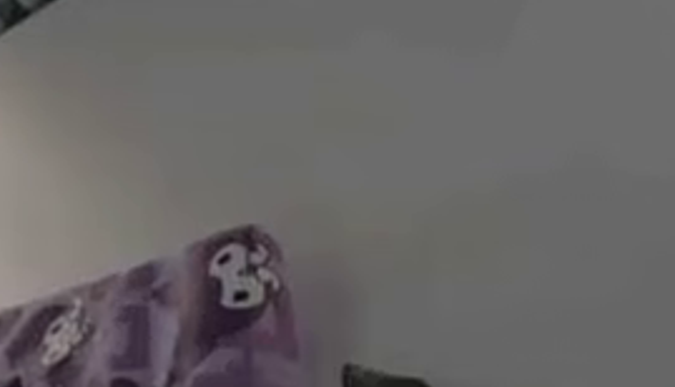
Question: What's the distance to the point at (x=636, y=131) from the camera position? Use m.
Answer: 0.260

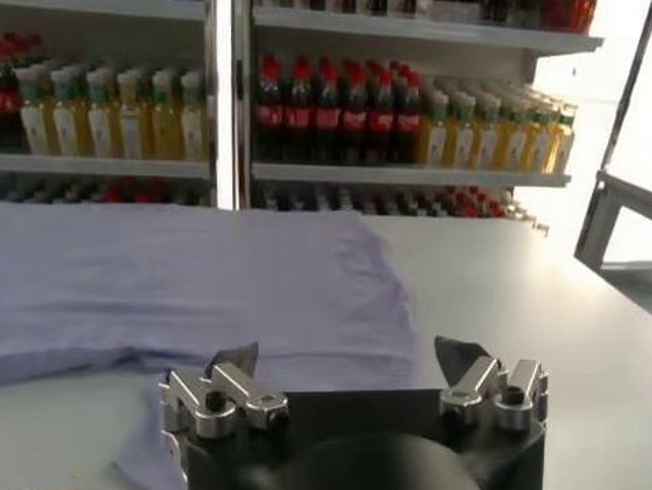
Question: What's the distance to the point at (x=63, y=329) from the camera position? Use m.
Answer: 0.385

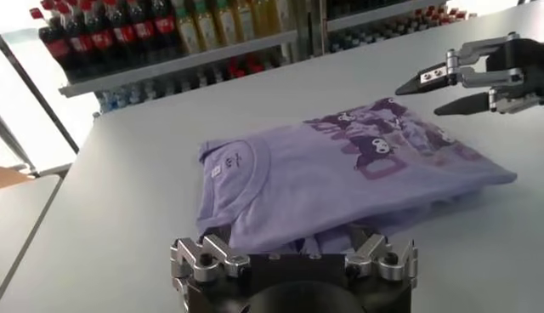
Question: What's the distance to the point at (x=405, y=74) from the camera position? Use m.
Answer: 0.514

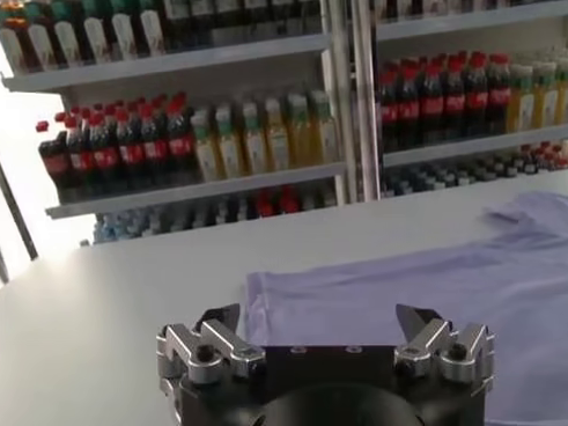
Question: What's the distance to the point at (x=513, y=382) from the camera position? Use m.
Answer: 0.277

